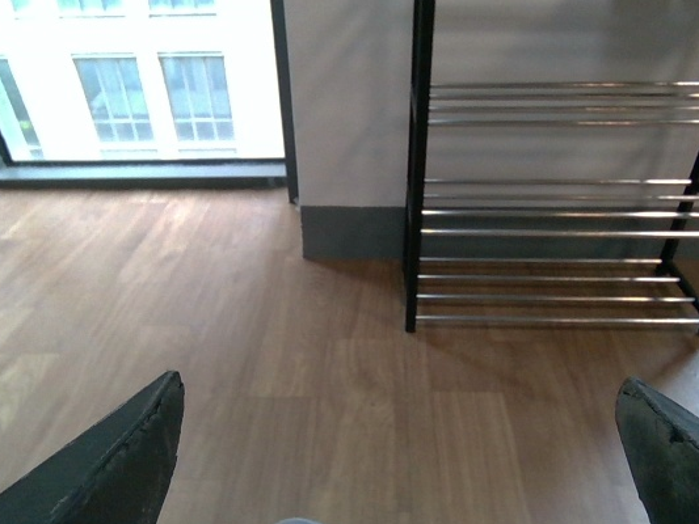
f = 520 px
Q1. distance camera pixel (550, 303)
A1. That's 37.4 in.

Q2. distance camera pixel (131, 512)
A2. That's 3.1 in.

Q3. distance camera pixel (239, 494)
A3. That's 25.0 in.

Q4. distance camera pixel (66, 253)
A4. That's 44.4 in.

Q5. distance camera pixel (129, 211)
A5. That's 51.0 in.

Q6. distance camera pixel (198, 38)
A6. That's 56.7 in.

